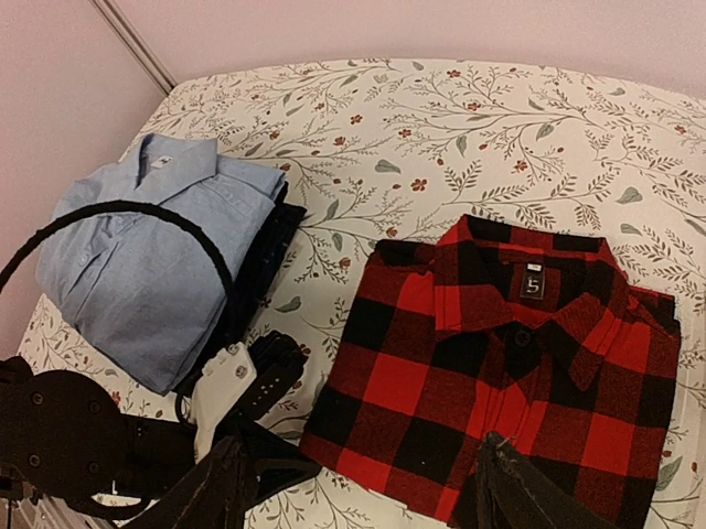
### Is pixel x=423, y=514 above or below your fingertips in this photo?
below

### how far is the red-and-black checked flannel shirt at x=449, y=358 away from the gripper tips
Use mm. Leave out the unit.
171

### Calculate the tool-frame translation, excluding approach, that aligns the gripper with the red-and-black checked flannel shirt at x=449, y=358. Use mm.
right 65 and down 80

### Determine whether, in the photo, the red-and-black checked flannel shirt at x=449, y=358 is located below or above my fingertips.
above

